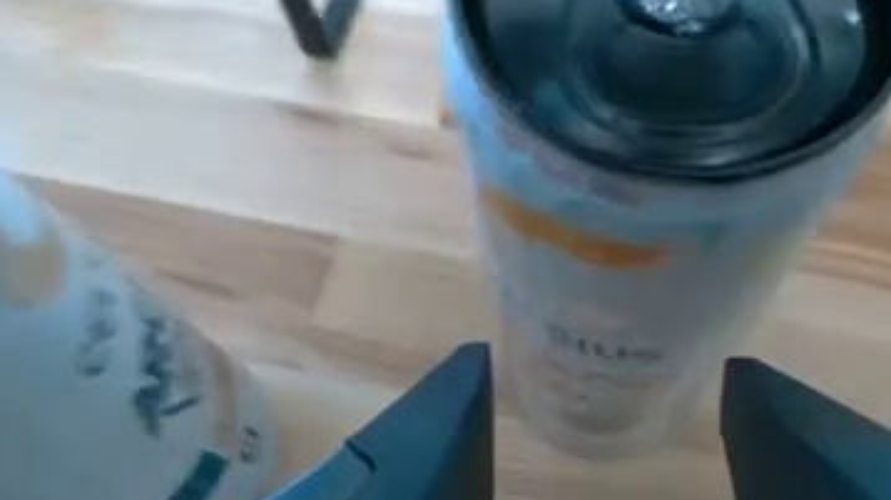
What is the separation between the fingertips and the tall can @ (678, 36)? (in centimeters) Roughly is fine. 5
